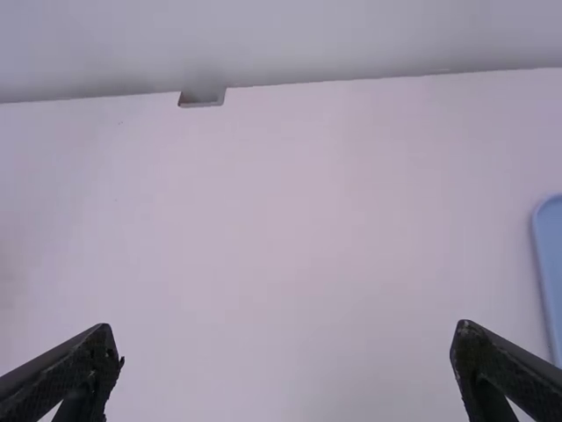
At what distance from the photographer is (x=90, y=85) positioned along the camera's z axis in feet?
1.68

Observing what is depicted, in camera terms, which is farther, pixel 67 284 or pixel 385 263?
pixel 67 284

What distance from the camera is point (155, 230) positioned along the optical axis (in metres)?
0.38

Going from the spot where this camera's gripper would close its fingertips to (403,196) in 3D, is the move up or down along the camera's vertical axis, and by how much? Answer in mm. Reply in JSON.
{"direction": "up", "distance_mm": 54}

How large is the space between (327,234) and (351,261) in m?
0.04

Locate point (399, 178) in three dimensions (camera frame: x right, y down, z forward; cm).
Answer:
(12.2, -3.9, 35.9)

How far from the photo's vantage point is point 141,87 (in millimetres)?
507

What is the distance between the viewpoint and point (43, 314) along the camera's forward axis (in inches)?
14.02

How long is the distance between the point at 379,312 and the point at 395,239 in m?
0.07

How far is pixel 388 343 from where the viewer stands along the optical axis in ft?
0.95

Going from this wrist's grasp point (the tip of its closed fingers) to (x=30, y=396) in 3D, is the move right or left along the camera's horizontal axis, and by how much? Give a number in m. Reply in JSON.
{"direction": "left", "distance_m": 0.048}

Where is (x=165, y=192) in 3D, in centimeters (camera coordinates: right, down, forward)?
(-13.6, -2.6, 40.2)

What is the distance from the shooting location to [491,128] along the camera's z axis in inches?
14.47

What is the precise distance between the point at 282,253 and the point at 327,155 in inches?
4.94

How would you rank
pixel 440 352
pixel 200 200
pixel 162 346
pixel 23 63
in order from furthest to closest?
1. pixel 23 63
2. pixel 200 200
3. pixel 162 346
4. pixel 440 352

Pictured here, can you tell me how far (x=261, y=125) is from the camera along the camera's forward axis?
1.396 ft

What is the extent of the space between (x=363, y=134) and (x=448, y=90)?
11.6 centimetres

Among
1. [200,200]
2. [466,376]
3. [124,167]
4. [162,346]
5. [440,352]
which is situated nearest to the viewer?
[466,376]

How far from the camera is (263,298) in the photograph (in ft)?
1.06

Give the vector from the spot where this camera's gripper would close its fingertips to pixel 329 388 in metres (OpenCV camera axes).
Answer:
(0.038, 0.107, 0.186)

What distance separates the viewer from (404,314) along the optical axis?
0.30 meters

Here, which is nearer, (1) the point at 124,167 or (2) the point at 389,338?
(2) the point at 389,338

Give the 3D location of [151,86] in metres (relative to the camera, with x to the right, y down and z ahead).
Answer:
(-0.193, -0.189, 0.505)

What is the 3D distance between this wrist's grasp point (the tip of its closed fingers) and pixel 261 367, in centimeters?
22.5

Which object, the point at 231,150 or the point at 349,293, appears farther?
the point at 231,150

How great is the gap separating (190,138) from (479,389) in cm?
41.2

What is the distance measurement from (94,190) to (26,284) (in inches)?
5.00
